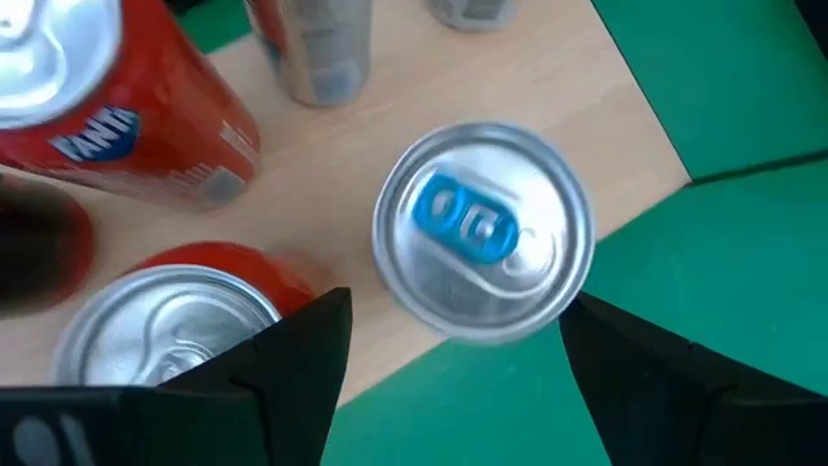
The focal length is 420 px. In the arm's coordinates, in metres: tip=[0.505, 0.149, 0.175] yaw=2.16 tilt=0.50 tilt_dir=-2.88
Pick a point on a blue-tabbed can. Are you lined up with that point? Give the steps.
Blue-tabbed can: pixel (483, 232)
Spot straight below the gripper: (456, 306)
Gap right in the picture ≈ 0.004 m
Gap up in the picture ≈ 0.019 m
Picture right, in the arm's axes = (cos(yaw), sin(yaw)) = (cos(2.16), sin(2.16)) = (-0.556, 0.831)
Picture up, in the arm's axes = (-sin(yaw), cos(yaw)) = (-0.831, -0.556)
Move = gap right · picture right + gap up · picture up = 0.004 · (-0.556, 0.831) + 0.019 · (-0.831, -0.556) = (-0.018, -0.007) m
New position = tip + move = (0.505, 0.149) + (-0.018, -0.007) = (0.487, 0.142) m
Distance to move = √((-0.018)² + (-0.007)²) = 0.019 m
Lined up (within 0.02 m)? 0.019 < 0.02, so yes
